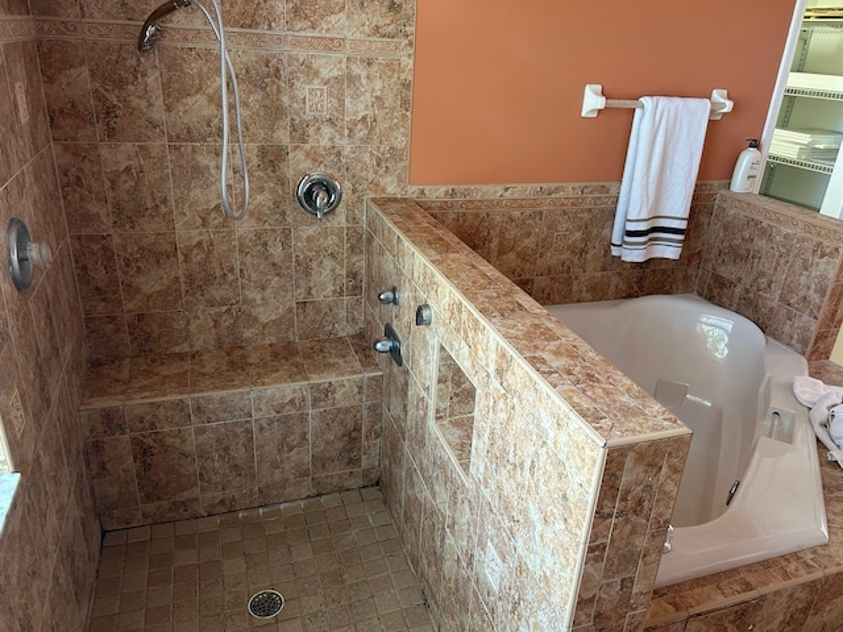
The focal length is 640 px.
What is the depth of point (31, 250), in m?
1.44
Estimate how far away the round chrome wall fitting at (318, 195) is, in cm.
219.9
